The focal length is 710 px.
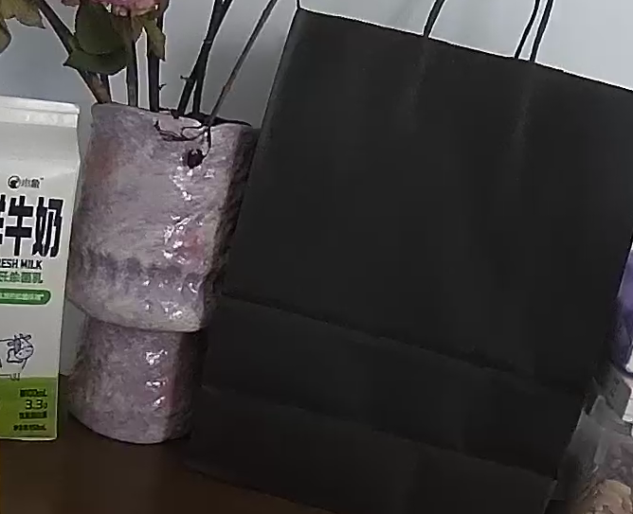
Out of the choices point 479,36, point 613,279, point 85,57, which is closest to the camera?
point 613,279

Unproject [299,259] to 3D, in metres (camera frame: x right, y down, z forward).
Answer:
(-0.011, 0.002, 0.465)

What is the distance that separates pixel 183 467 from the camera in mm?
489

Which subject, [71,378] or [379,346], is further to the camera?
[71,378]

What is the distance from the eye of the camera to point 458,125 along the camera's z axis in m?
0.44

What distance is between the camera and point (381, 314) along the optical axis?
459mm

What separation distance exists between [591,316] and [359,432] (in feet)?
0.56

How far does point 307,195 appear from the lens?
46.0cm

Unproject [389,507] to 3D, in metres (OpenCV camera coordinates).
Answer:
(0.050, 0.172, 0.464)

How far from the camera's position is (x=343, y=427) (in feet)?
1.53

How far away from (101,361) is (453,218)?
268 millimetres

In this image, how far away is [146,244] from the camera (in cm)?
46.2

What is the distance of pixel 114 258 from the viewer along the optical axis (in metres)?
0.46

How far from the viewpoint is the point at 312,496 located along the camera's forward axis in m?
0.47

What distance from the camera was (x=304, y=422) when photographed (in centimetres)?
47.1

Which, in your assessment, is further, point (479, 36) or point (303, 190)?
point (479, 36)

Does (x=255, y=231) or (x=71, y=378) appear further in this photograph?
(x=71, y=378)

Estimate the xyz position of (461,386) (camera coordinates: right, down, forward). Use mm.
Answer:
(95, 84, 450)

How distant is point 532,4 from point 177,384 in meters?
0.40

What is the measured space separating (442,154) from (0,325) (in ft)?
1.02

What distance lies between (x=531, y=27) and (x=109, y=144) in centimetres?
30.9

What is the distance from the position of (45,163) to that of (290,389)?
223 mm

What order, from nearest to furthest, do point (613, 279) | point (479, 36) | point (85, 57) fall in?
point (613, 279) → point (85, 57) → point (479, 36)
